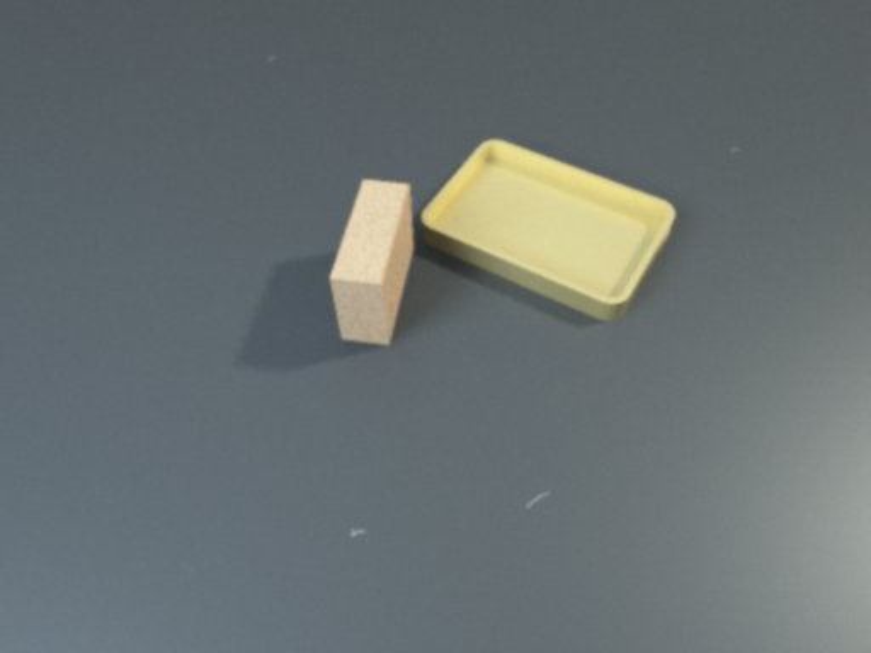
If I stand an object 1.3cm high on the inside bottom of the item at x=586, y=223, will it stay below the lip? No.
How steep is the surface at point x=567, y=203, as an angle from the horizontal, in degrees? Approximately 0°.
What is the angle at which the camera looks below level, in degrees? Approximately 53°.
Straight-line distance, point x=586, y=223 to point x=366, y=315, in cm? Approximately 11.1cm.
